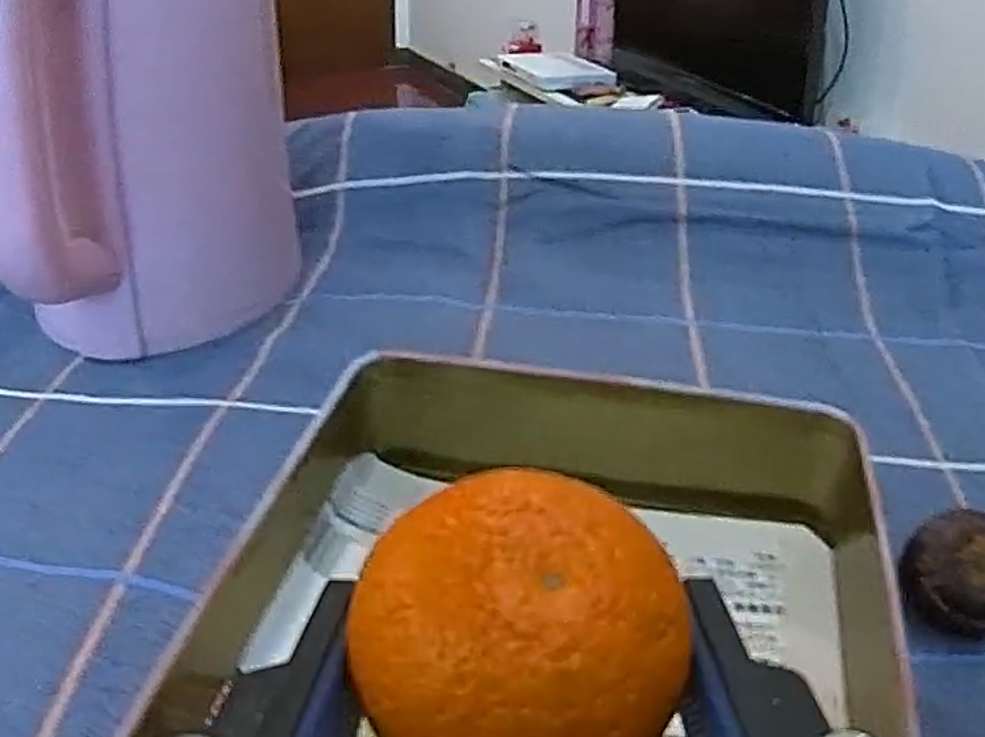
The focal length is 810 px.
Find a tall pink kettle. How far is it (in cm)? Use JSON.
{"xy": [115, 16], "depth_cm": 24.4}
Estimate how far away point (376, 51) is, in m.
4.086
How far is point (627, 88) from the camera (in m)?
2.002
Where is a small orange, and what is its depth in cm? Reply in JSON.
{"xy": [516, 633], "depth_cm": 8.8}
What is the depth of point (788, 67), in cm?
152.6
